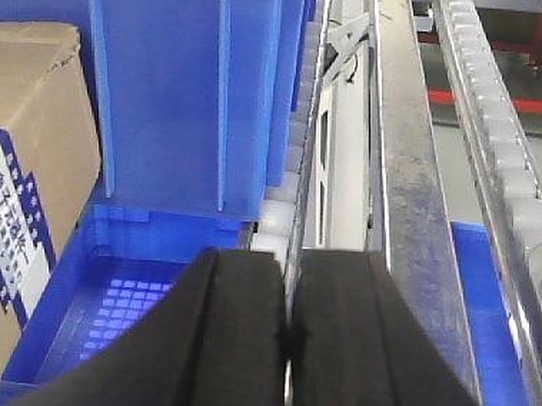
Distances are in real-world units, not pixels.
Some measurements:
Q1. Please compute the straight-line distance between the spot at (3, 332) and the spot at (40, 115). No need to be exact.
A1. 98 millimeters

Q2. depth of the spot at (208, 338)
No need to be exact.
A2. 91 millimeters

Q3. Point to a blue crate. If something is missing from the image, reply not visible.
A3. (165, 22)

